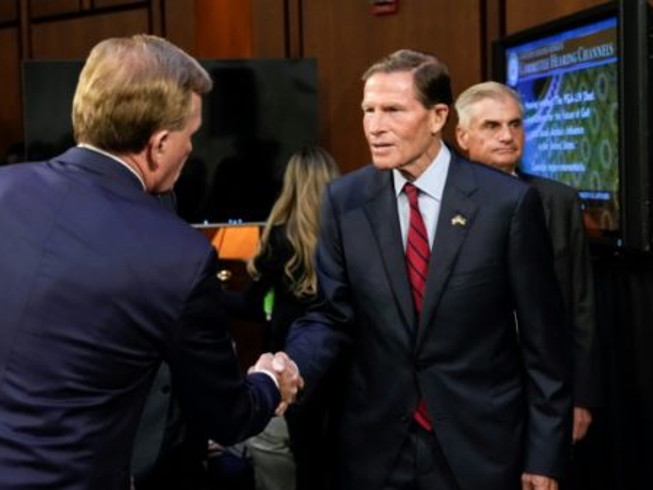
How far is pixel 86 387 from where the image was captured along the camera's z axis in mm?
1781

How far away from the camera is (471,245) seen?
2.50m

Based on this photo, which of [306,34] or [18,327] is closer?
[18,327]

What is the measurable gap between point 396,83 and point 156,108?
0.85 meters

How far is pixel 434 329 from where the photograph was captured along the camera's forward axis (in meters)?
2.49

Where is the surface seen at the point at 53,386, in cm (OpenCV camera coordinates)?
(-42, 22, 176)

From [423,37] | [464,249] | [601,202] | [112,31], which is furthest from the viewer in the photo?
[112,31]

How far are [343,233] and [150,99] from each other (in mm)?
871

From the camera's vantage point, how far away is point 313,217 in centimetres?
420

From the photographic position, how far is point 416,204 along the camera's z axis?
2596mm

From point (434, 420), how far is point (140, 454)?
25.1 inches

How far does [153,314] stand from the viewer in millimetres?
1807

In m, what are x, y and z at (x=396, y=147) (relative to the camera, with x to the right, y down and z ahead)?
(0.16, -0.22, 2.56)

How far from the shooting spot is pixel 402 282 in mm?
2526

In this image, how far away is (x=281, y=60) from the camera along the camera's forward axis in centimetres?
540

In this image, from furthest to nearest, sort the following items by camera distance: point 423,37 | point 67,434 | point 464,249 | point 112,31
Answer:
point 112,31 > point 423,37 > point 464,249 > point 67,434

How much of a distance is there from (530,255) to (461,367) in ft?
0.94

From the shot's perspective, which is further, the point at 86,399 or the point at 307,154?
the point at 307,154

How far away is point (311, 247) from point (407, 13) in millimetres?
1705

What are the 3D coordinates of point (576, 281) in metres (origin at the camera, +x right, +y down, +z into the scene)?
(0.74, 0.11, 3.38)

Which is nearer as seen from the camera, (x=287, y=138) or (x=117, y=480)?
(x=117, y=480)

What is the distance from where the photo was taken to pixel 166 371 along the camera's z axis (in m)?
2.44

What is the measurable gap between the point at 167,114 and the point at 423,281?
33.9 inches
